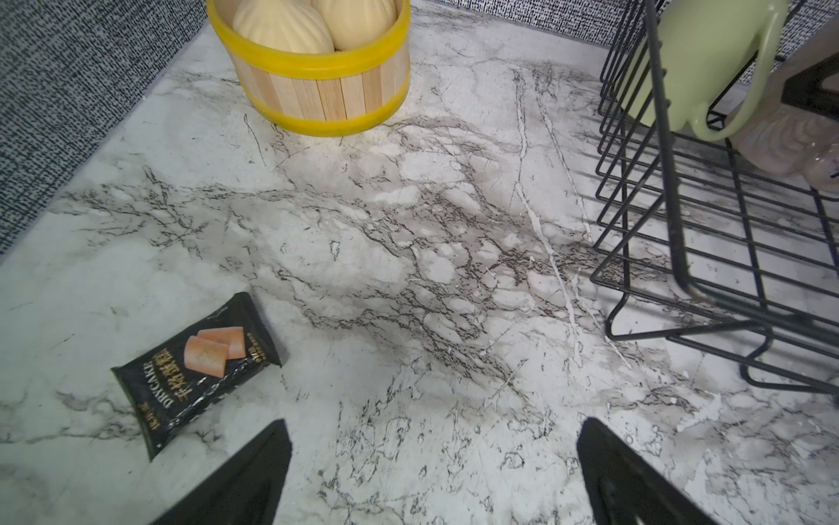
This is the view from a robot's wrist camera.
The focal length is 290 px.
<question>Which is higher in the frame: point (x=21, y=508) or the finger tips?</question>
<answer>In the frame, the finger tips appear higher than point (x=21, y=508).</answer>
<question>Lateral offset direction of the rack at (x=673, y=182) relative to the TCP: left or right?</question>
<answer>For the rack at (x=673, y=182), it's right.</answer>
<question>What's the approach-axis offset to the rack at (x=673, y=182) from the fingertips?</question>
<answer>2.6 in.</answer>
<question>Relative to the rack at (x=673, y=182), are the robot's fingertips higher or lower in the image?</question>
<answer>In the image, the robot's fingertips appear lower than the rack at (x=673, y=182).</answer>
